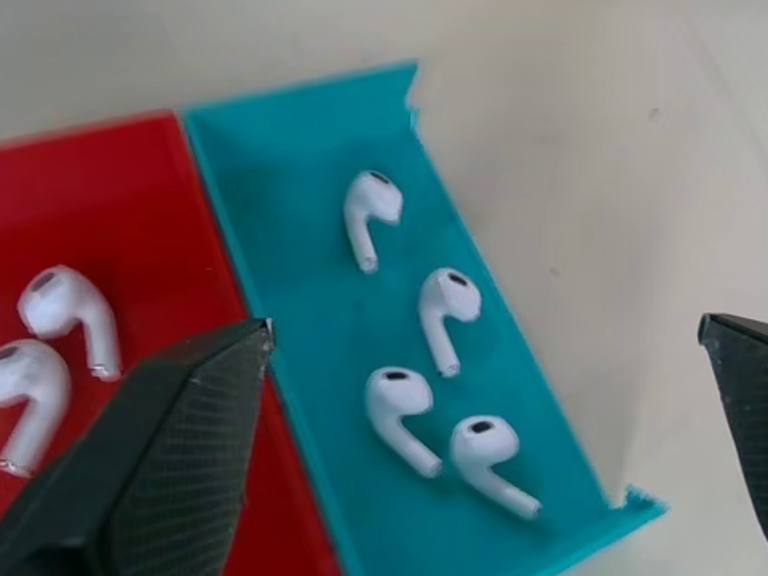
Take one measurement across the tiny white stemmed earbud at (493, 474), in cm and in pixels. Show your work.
Real size ≈ 2.8 cm
Edge pixels: (474, 417), (505, 506)
Apparent size = √((505 - 474)² + (506 - 417)²) = 94 px
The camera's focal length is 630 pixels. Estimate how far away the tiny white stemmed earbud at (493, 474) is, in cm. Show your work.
Distance from the camera = focal length · real size / apparent size = 630 · 2.8 / 94 = 18.8 cm
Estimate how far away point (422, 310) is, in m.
0.22
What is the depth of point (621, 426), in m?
0.21
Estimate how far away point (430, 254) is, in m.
0.23
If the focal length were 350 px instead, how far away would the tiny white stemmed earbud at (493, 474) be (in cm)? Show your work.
Distance from the camera = focal length · real size / apparent size = 350 · 2.8 / 94 = 10.4 cm
